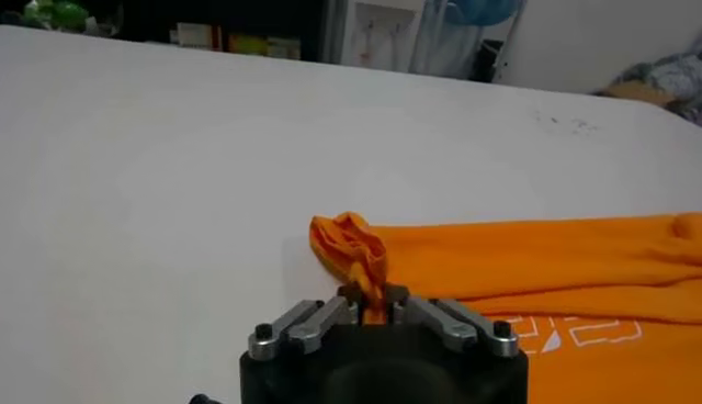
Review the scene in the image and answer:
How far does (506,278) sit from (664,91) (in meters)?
2.403

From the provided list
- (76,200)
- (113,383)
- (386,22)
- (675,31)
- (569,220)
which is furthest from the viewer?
(675,31)

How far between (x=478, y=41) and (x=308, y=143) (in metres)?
1.775

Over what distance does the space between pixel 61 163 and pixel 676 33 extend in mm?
2828

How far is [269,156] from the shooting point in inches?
14.43

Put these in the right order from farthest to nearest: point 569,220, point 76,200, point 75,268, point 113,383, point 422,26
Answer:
point 422,26, point 569,220, point 76,200, point 75,268, point 113,383

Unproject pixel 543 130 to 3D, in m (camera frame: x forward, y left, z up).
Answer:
(0.539, -0.284, 0.113)

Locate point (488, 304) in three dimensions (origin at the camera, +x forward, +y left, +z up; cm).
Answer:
(26.3, -9.8, -7.3)

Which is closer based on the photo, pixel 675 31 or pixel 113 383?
pixel 113 383

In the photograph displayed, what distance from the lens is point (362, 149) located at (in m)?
0.404

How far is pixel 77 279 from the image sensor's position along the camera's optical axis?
0.222 metres

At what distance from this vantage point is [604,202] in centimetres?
39.4

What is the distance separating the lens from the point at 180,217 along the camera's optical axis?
10.98 inches

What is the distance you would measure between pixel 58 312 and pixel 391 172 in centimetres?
28.5

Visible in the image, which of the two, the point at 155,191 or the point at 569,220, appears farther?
the point at 569,220

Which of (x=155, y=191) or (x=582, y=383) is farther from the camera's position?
(x=155, y=191)

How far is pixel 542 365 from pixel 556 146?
1.156 feet

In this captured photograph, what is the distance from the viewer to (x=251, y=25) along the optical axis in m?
1.645

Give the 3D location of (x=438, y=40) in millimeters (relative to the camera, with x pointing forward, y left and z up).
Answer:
(1841, -430, 846)

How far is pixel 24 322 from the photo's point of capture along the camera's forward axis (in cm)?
19.6

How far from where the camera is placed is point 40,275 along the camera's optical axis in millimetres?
221

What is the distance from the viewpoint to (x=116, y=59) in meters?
0.501

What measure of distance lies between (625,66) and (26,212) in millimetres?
2717
